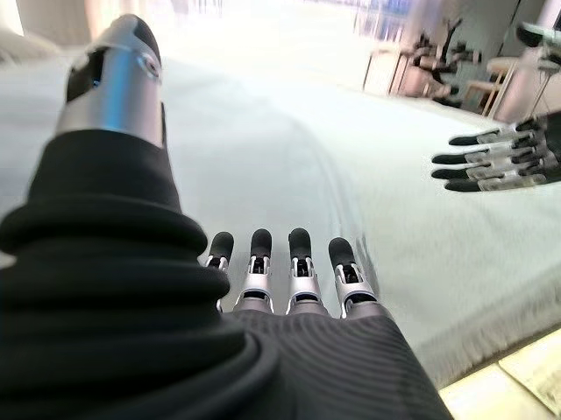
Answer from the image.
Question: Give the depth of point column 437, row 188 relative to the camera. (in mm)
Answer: Roughly 463 mm.

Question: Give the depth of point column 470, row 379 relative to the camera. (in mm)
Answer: Roughly 358 mm.

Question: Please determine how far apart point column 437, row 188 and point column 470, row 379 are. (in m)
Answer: That's roughly 0.268 m.

